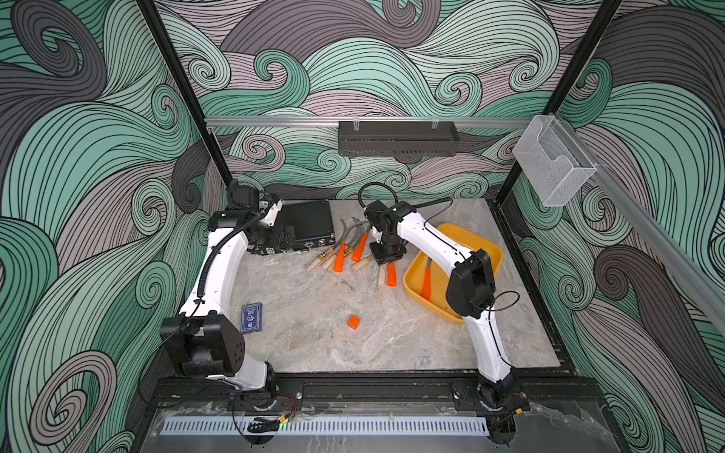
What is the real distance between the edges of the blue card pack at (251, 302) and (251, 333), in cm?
10.0
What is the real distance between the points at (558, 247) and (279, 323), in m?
0.958
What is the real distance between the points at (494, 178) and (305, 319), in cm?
96.3
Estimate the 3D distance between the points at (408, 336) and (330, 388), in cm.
27.5
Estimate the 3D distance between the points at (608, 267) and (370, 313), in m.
0.684
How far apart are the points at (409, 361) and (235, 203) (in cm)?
65.5
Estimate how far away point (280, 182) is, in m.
1.193
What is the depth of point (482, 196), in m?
1.270
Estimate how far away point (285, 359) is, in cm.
81.3
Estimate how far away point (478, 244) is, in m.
1.024
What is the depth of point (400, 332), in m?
0.869
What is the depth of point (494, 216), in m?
1.197
